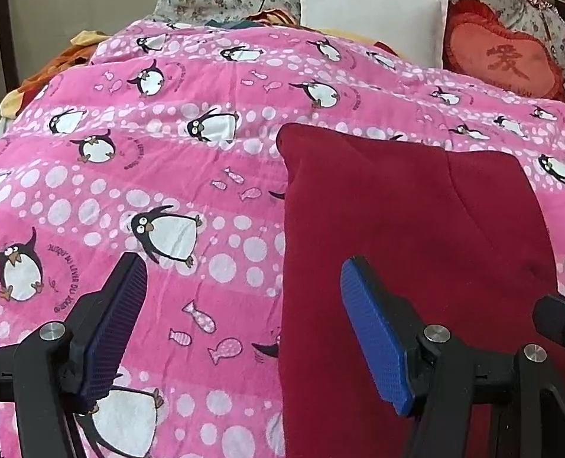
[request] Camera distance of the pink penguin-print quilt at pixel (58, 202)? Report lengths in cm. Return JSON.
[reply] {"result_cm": 24.3}
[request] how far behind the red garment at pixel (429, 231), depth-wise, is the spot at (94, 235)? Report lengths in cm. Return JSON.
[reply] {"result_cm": 3.2}
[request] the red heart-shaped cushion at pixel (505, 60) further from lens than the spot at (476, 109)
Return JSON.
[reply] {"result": true}
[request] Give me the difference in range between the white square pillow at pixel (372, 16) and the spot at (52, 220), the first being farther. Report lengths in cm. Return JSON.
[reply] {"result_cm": 52.1}
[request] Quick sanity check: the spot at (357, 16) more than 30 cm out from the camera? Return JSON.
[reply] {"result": true}
